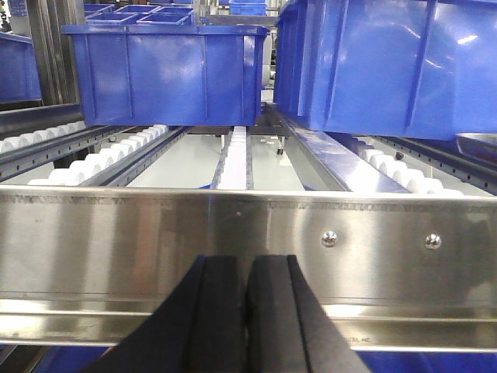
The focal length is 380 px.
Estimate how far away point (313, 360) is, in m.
0.068
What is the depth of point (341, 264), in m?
0.216
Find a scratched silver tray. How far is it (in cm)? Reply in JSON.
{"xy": [478, 147], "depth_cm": 45.0}
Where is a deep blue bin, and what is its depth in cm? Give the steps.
Pixel: (144, 75)
Opposite edges: (78, 74), (260, 76)
Size in pixels = √((260 - 78)² + (76 - 74)²) = 182 px
True size ≈ 32.4 cm
Distance from the camera = focal length · true size / size in pixels = 380 · 32.4 / 182 = 67.6 cm
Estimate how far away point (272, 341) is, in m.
0.073
